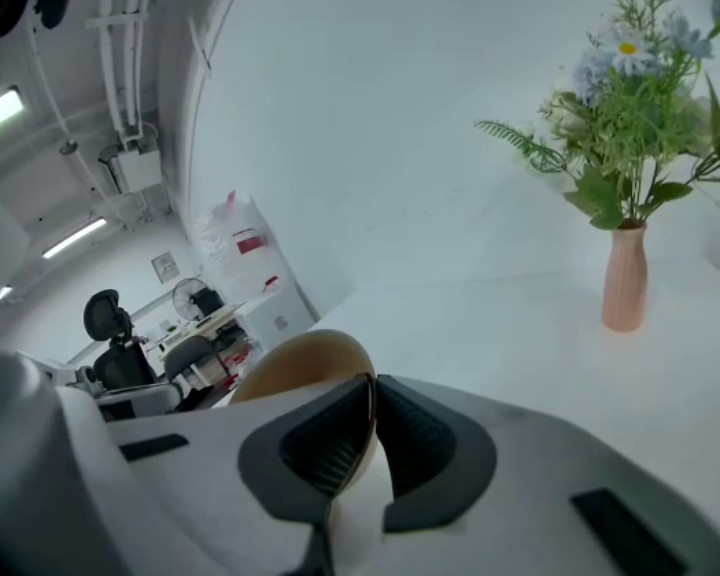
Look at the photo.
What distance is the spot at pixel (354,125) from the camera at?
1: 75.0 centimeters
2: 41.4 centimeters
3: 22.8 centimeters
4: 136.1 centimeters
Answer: 2
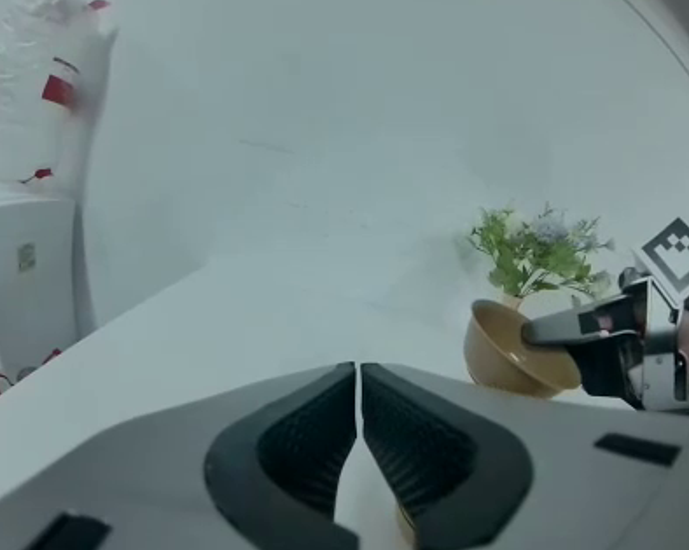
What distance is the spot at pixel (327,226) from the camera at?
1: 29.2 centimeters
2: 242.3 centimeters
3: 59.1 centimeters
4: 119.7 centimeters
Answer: 3
